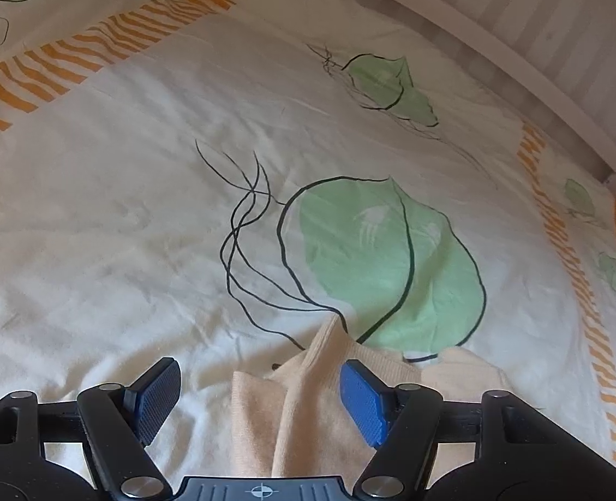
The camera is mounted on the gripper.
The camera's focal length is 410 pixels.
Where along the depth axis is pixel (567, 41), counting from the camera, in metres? 0.90 m
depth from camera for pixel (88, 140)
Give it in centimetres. 32 cm
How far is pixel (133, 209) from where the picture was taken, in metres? 0.29 m
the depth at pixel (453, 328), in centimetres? 37 cm
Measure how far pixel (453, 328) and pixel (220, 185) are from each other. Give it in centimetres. 26 cm
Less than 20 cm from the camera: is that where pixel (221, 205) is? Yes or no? no
